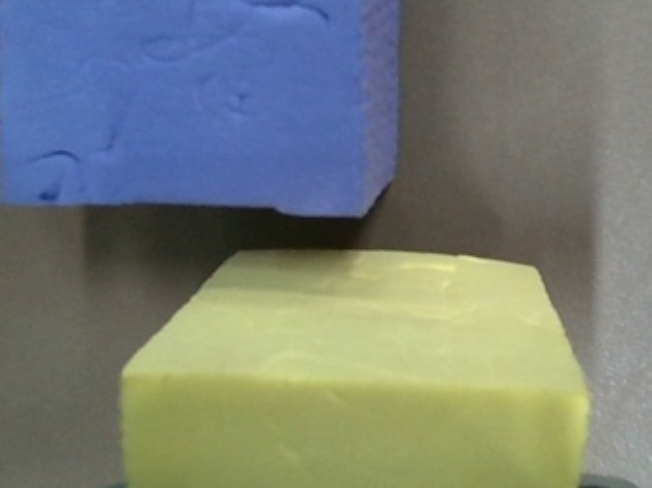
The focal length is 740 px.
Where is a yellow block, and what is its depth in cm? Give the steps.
Position in the image: (357, 424)
Endpoints: (124, 433), (586, 433)
Size in pixels = 586 - 124 = 462 px
True size ≈ 6.2 cm
Depth = focal length * true size / size in pixels = 740 * 6.2 / 462 = 9.9 cm
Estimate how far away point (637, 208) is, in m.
0.17
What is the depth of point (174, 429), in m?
0.10
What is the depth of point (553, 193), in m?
0.17
